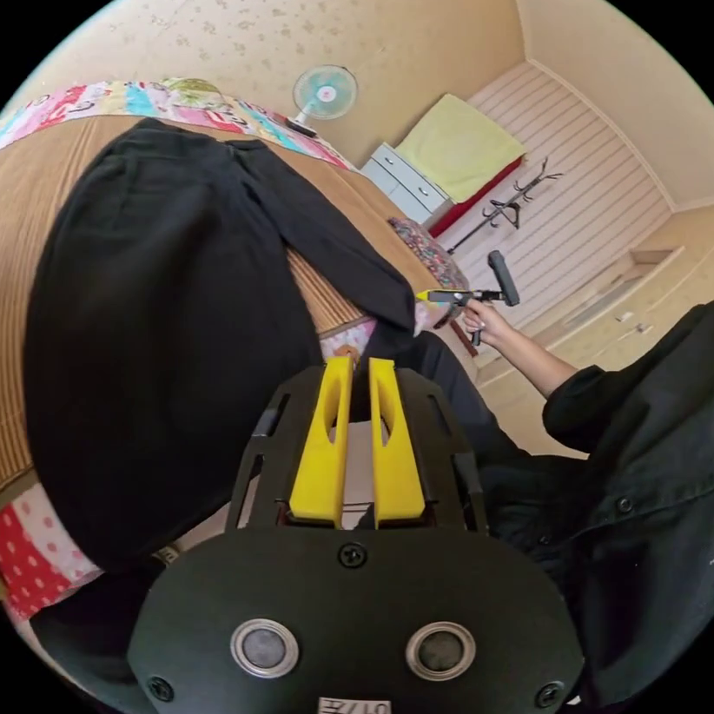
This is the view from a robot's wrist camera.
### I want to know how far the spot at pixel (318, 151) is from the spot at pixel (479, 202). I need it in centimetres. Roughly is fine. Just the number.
186

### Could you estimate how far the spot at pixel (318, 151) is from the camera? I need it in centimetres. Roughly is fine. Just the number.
105

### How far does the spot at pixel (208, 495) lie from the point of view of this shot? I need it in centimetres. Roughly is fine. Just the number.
19

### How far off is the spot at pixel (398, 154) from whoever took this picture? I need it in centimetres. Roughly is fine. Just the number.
191

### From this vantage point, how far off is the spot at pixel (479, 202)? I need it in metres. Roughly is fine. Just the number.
2.07

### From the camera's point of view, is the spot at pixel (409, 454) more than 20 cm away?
No.

